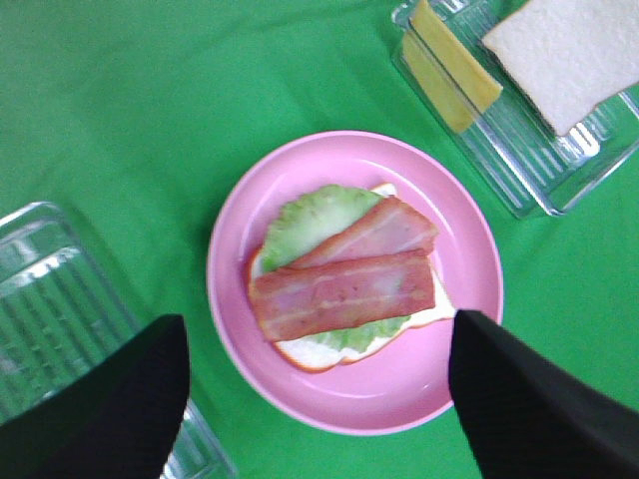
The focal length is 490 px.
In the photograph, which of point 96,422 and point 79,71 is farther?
point 79,71

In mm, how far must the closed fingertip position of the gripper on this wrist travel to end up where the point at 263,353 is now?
219

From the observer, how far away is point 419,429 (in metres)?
0.353

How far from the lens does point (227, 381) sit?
0.332 m

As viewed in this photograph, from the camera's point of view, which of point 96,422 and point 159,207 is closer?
point 96,422

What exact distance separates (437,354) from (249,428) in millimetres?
143

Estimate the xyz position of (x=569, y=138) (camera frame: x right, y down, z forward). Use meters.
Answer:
(0.225, -0.071, 0.445)

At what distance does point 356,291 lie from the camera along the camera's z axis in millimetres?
333

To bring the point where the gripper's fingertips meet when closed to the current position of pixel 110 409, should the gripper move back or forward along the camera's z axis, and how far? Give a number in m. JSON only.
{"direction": "back", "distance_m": 0.042}

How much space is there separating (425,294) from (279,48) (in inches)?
8.83

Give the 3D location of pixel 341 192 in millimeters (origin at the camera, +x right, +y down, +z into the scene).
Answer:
(18, -18, 354)

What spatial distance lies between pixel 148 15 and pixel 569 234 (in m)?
0.383

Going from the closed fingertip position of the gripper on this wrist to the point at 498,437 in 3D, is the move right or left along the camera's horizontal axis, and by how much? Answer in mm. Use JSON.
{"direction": "right", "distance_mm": 35}

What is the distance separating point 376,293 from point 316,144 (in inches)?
4.50

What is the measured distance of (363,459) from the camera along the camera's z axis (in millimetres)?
340

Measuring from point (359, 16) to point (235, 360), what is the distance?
11.74 inches

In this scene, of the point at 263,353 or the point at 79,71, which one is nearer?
the point at 263,353

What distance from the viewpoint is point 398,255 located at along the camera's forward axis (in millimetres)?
345

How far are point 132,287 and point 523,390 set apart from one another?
0.294 meters

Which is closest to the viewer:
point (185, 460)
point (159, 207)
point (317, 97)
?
point (185, 460)

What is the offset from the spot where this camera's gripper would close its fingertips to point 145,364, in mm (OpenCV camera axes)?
(-32, -4, -28)

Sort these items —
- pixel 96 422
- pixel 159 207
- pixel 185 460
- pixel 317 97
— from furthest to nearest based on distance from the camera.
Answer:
pixel 317 97 > pixel 159 207 > pixel 185 460 > pixel 96 422

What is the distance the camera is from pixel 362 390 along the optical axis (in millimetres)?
344

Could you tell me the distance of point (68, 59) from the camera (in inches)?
14.00

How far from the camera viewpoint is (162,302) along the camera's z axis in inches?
13.13

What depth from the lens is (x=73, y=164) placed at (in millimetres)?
341

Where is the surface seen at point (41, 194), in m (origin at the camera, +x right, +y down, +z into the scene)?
(-0.184, -0.016, 0.332)
